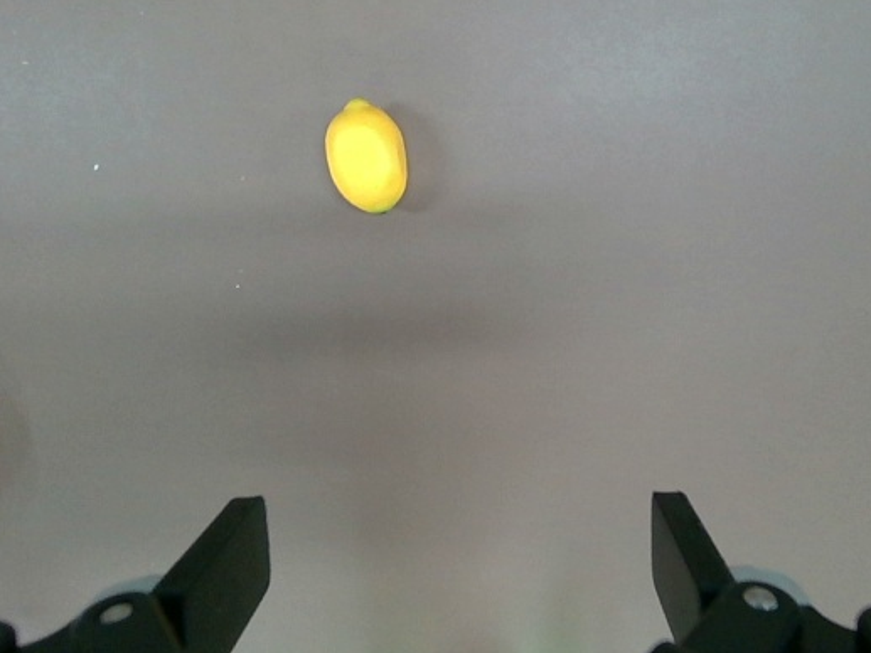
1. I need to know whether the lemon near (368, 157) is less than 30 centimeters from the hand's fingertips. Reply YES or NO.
NO
